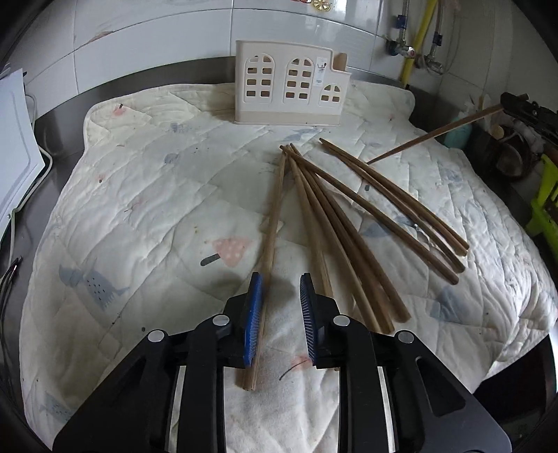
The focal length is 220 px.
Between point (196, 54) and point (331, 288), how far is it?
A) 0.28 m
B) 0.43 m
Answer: B) 0.43 m
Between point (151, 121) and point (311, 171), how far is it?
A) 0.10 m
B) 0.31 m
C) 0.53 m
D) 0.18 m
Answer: B) 0.31 m
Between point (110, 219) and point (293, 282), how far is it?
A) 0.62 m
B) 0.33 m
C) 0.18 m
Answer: C) 0.18 m
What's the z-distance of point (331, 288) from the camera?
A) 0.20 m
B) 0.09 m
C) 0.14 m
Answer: C) 0.14 m
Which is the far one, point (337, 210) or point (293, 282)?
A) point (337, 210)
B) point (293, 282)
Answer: A) point (337, 210)
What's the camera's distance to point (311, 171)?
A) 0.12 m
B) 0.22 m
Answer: B) 0.22 m
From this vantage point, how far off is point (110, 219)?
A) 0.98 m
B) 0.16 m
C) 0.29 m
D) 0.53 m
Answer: B) 0.16 m
